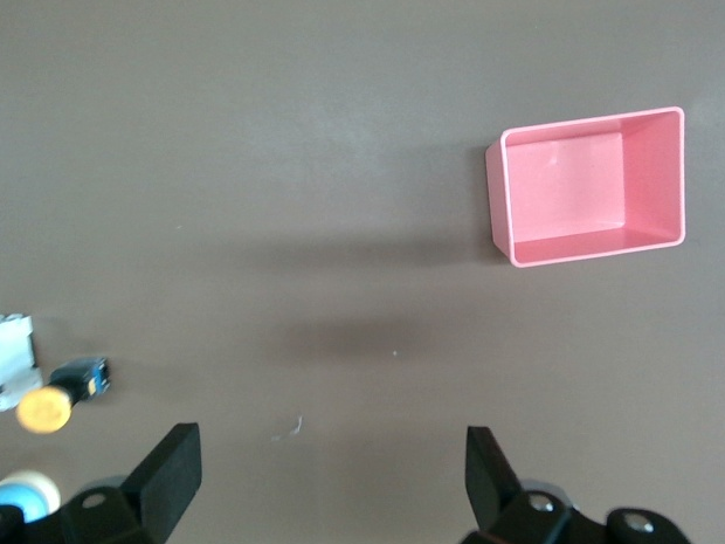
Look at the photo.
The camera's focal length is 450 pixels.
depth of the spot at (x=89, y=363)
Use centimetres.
43.3 cm
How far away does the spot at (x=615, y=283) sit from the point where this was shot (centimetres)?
43.8 cm
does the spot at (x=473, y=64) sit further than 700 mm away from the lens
no
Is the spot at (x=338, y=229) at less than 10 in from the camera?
no
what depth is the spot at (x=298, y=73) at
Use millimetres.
399 mm
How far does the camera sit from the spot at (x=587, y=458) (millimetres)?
471 mm
